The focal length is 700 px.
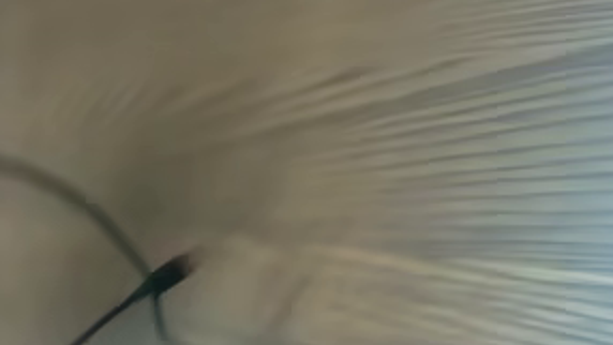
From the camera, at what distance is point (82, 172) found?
0.677 m

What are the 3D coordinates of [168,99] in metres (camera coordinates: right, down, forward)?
(-0.119, -0.062, 0.593)

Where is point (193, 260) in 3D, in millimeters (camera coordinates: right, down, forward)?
(-93, 72, 572)

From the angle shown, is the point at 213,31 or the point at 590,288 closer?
the point at 590,288

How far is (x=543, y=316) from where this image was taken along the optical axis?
0.387 meters

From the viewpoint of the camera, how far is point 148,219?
1.999 ft

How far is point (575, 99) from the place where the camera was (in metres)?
0.375

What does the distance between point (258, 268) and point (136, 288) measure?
15.7cm

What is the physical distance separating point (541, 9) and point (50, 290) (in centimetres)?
55.9

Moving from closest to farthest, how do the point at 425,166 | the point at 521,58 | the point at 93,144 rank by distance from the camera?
1. the point at 521,58
2. the point at 425,166
3. the point at 93,144

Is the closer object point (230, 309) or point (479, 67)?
point (479, 67)

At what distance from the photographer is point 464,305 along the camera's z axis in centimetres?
41.8

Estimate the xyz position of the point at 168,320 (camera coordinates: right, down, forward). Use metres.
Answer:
(-0.119, 0.127, 0.595)

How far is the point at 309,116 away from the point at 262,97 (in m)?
0.049

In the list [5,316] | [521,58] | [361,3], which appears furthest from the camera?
[5,316]

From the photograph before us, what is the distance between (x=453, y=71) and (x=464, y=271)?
4.70 inches

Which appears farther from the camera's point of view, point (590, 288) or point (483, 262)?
point (483, 262)

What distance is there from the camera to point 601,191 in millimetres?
367

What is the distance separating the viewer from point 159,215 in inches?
23.64

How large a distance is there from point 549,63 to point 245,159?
0.240 metres

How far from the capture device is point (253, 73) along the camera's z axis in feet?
1.727

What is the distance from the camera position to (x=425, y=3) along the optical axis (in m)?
0.432

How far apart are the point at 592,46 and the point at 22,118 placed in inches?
23.56
